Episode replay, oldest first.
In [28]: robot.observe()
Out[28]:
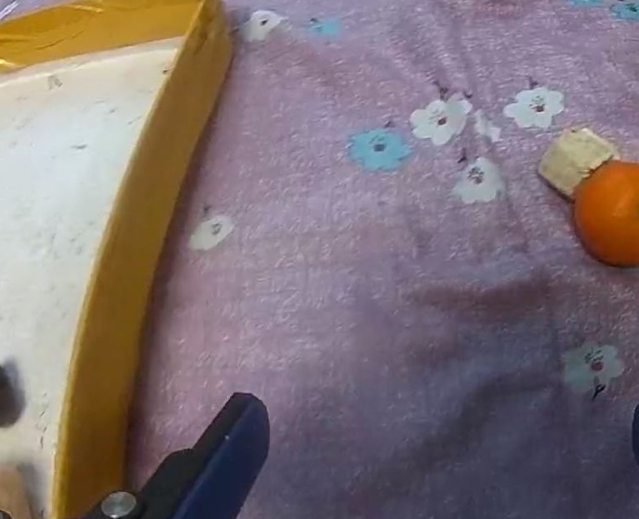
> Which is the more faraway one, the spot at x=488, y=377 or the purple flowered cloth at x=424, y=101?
The purple flowered cloth at x=424, y=101.
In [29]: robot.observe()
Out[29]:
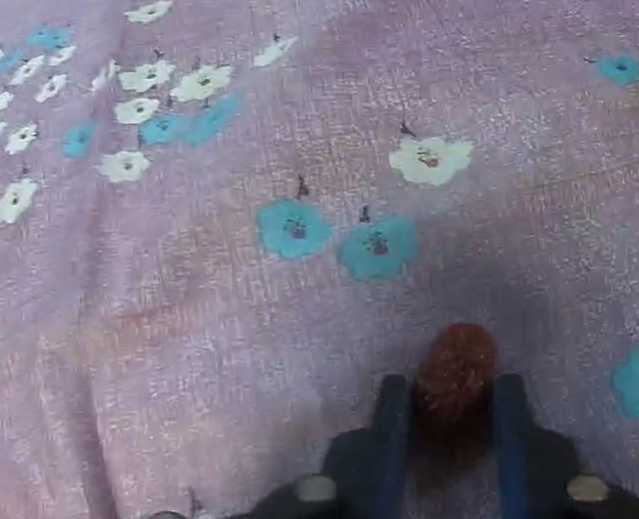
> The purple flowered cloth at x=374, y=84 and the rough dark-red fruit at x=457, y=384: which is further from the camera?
The purple flowered cloth.
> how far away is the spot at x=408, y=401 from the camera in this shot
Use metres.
Approximately 0.112 meters.
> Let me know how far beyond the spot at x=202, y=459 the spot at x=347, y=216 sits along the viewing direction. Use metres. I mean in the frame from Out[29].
Approximately 0.029 meters.
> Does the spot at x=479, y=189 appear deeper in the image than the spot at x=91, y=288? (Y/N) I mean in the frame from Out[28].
Y.
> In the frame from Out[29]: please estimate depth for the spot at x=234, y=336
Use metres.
Approximately 0.145 meters.
